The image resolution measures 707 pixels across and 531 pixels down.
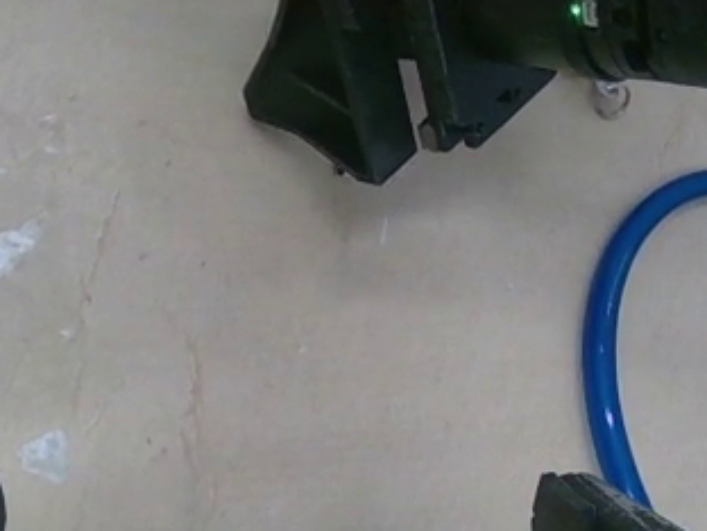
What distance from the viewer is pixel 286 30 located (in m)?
0.32

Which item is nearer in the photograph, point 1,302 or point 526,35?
point 526,35

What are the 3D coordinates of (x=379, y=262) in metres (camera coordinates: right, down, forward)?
(0.010, -0.001, 0.376)

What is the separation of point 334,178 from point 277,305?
56 mm

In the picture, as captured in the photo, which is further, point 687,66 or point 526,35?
point 526,35

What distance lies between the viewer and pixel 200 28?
1.211ft

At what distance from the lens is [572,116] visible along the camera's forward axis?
0.43 metres

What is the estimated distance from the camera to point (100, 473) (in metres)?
0.32

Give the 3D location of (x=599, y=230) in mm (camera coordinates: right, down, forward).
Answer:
(104, -14, 420)

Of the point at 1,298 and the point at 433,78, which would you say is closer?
the point at 433,78

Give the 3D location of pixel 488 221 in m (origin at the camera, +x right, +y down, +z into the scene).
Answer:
(0.054, -0.017, 0.399)

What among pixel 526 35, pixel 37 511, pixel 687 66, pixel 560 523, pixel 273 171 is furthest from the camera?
pixel 273 171

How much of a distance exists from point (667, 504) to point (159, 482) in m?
0.21

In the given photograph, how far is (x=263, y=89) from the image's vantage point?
34.5cm

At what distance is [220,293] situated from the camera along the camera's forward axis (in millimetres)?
349

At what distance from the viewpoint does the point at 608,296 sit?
1.319 feet

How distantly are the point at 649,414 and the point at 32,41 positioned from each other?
283mm

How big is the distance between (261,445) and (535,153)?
17.2 cm

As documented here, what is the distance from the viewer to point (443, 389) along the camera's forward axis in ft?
1.23

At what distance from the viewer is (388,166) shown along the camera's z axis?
0.999 ft

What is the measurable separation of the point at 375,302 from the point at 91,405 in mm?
113

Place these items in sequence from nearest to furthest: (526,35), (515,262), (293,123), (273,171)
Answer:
(526,35) → (293,123) → (273,171) → (515,262)

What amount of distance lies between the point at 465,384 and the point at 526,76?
128 millimetres
